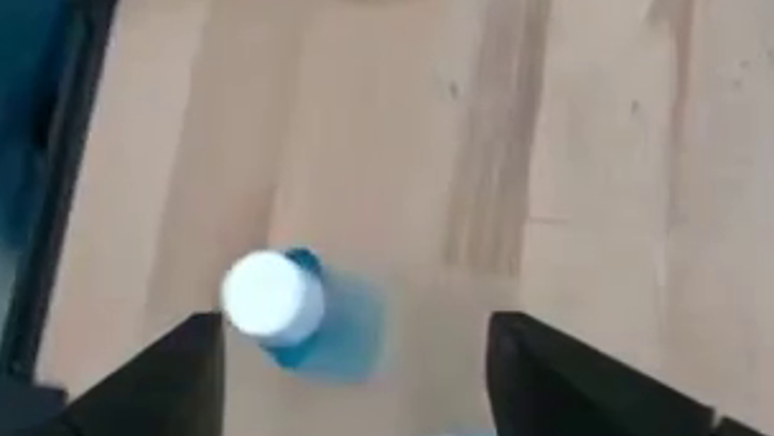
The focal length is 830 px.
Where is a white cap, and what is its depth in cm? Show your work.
Pixel: (268, 289)
Opposite edges: (229, 271), (314, 327)
Apparent span = √((314 − 229)² + (327 − 271)²) = 102 px
Physical span ≈ 2.8 cm
Depth = focal length × physical span ÷ apparent span = 830 × 2.8 ÷ 102 = 22.8 cm
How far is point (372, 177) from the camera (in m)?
0.319
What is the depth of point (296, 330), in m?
0.224
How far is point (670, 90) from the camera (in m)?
0.288
